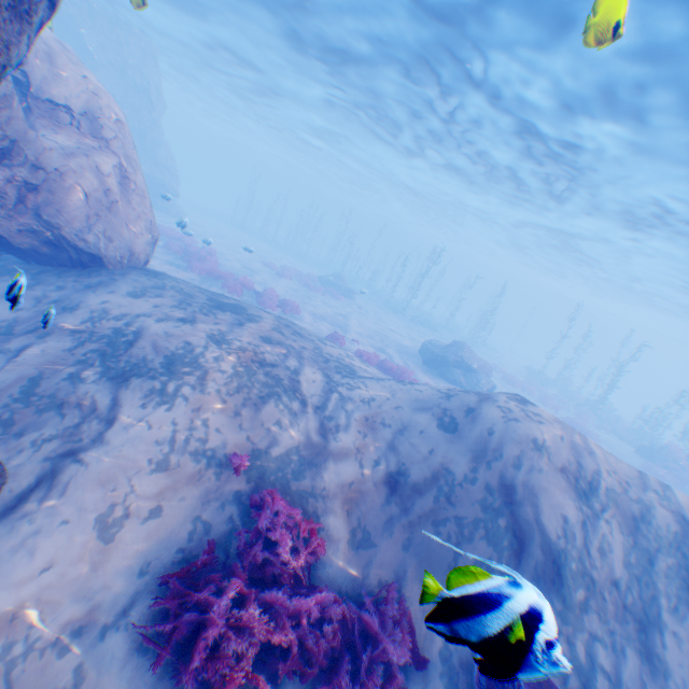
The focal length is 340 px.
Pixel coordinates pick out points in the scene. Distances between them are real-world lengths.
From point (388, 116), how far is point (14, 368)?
23.5 m

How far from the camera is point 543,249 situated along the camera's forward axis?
3819 centimetres

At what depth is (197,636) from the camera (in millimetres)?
3799

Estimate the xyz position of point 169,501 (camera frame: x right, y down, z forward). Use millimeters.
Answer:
(-2386, 2137, 4699)

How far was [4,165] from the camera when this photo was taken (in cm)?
694

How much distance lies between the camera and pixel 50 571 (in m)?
3.86

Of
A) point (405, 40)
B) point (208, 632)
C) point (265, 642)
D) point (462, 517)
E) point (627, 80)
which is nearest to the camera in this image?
point (208, 632)

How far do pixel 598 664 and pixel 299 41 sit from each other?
80.8 feet

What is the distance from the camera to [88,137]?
9.34 meters

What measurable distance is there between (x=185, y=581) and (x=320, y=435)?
2979mm

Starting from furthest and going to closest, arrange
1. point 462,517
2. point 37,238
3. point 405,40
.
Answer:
point 405,40
point 37,238
point 462,517

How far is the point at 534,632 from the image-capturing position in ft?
4.42

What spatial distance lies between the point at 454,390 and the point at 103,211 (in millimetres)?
9834

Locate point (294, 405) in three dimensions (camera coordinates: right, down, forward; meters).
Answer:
(-0.98, 1.19, 6.73)

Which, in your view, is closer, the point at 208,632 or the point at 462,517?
the point at 208,632

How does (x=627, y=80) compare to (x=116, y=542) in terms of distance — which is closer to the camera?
(x=116, y=542)

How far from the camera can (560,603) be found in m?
5.27

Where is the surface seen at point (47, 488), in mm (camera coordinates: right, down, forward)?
(-3794, 1838, 4406)

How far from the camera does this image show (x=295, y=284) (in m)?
27.3

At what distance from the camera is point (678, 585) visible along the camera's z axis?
5.59 m

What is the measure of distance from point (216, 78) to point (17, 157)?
104ft

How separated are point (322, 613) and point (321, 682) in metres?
0.76

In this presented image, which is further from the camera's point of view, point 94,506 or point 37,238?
point 37,238
